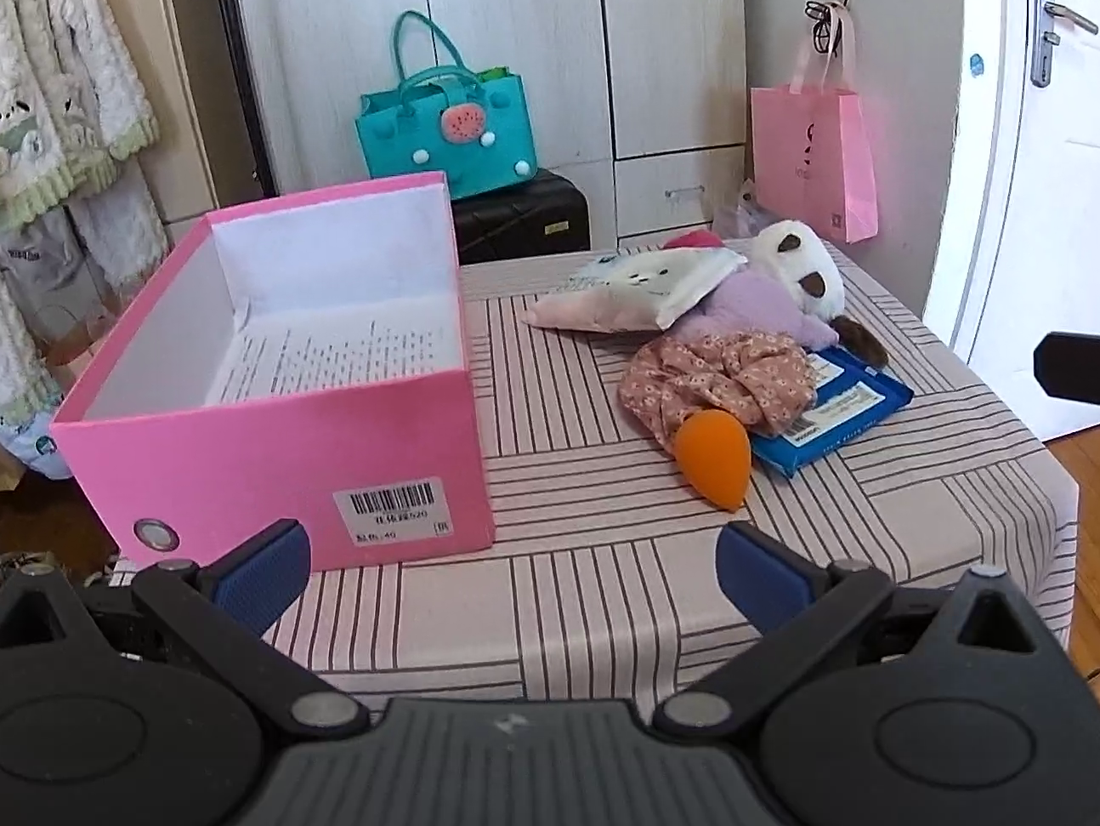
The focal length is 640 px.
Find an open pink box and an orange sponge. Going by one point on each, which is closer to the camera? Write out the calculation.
Open pink box: pixel (300, 399), depth: about 24.1 cm
Orange sponge: pixel (714, 460), depth: about 30.8 cm
Depths: 24.1 < 30.8
Closer: open pink box
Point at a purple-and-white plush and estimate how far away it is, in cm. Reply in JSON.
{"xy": [793, 280], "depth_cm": 41.2}
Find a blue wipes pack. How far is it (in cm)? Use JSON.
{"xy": [831, 412], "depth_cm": 34.6}
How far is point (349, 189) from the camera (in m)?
0.47
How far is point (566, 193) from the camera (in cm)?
111.5
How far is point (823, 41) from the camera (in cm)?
91.2
